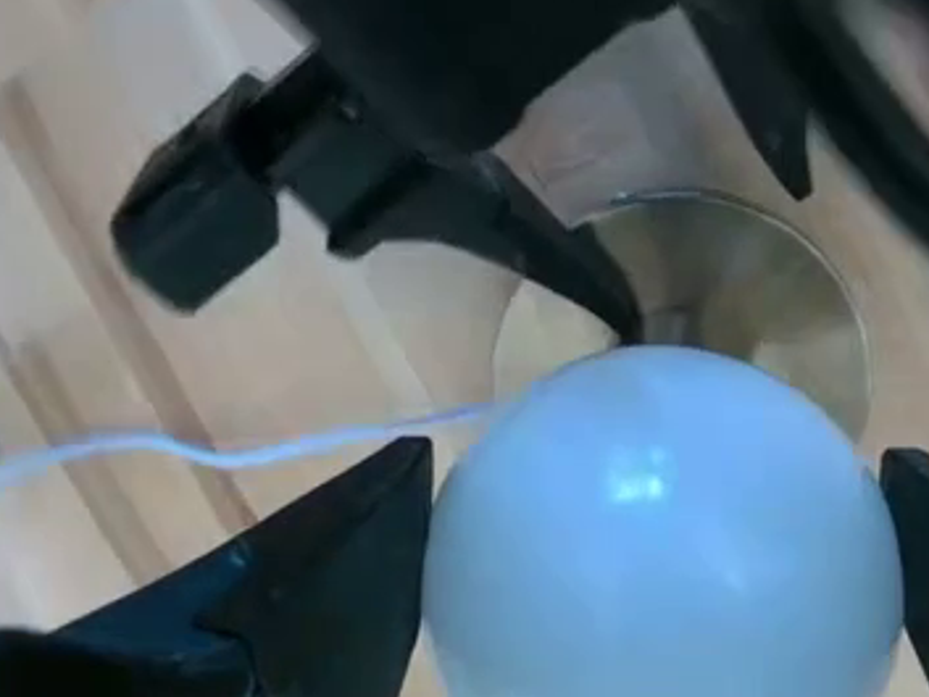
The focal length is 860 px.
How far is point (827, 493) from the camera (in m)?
0.093
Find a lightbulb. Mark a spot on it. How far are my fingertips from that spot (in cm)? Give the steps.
Where the fingertips would meet: pixel (639, 486), depth ≈ 11.0 cm
Lightbulb: pixel (651, 553), depth ≈ 8.8 cm
Forward = object depth - fingertip depth = 8.8 - 11.0 = -2.2 cm
Right of the fingertips ≈ -0.1 cm
Down from the fingertips ≈ 0.3 cm
Total distance = sqrt(forward^2 + right^2 + down^2) = sqrt((-2.2)^2 + (-0.1)^2 + 0.3^2) = 2.2 cm
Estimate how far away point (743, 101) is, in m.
0.188
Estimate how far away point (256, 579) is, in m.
0.069
